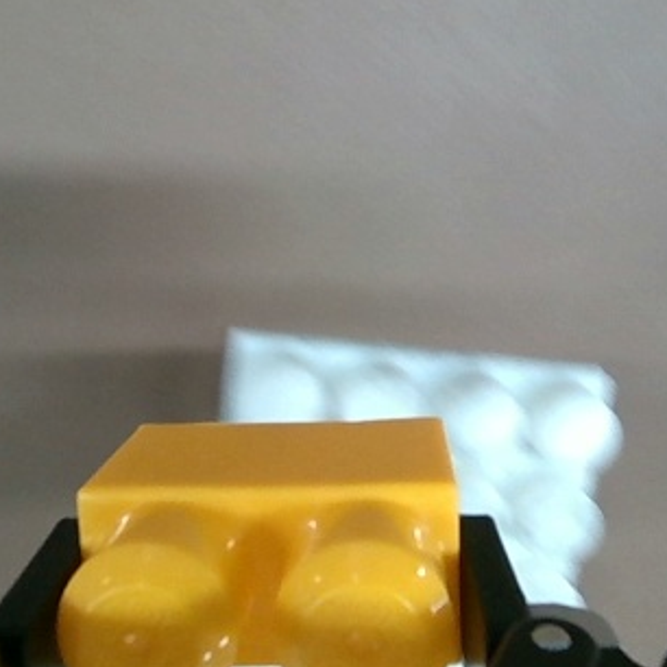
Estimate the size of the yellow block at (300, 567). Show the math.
True size: about 5.8 cm
Endpoints: (81, 567), (456, 567)
Size in the image = 456 - 81 = 375 px
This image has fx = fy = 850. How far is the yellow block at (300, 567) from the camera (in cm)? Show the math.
Distance from the camera = focal length * true size / size in the image = 850 * 5.8 / 375 = 13.1 cm
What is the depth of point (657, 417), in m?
0.297
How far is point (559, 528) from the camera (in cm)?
27.0
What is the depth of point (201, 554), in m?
0.125
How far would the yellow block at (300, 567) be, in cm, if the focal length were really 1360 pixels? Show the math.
Distance from the camera = focal length * true size / size in the image = 1360 * 5.8 / 375 = 21.0 cm
